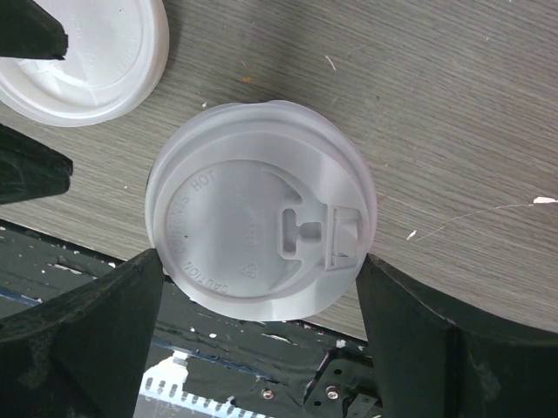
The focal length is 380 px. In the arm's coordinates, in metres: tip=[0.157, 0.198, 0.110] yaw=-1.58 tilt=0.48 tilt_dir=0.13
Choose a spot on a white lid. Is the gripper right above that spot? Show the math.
White lid: pixel (261, 196)
Going straight down, the gripper lands at: (259, 259)
Offset right in the picture ≈ 0.002 m
Offset up in the picture ≈ 0.030 m
Picture right, in the arm's axes = (cos(yaw), sin(yaw)) = (cos(-1.58), sin(-1.58)) = (-0.009, -1.000)
Picture up, in the arm's axes = (-sin(yaw), cos(yaw)) = (1.000, -0.009)
Move = offset right * picture right + offset up * picture up = 0.002 * (-0.009, -1.000) + 0.030 * (1.000, -0.009) = (0.030, -0.002) m
Target = tip + move = (0.157, 0.198) + (0.030, -0.002) = (0.187, 0.196) m
Length of the move = sqrt(0.030^2 + (-0.002)^2) = 0.030 m
Lined up (within 0.02 m)? 0.030 >= 0.02, so no
